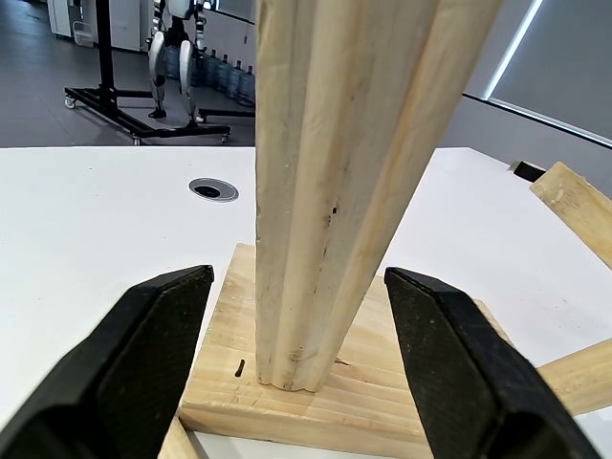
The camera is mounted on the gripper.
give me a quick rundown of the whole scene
Two black gripper fingers sit on either side of an upright wooden post, with a flat wooden board at its base on a white table. More wooden pieces are at the right. In the background there's a humanoid robot's legs by a black wheeled stand, with blue water jugs behind it.

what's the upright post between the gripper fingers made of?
It looks like pale, unpainted wood.

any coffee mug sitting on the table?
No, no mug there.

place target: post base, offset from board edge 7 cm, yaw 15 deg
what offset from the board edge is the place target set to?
The offset from the board edge is 7 cm.

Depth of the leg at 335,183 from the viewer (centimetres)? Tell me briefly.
Somewhere near 7.4 centimeters.

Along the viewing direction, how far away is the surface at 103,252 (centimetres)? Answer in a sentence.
The surface at 103,252 sits about 23.2 centimeters away.

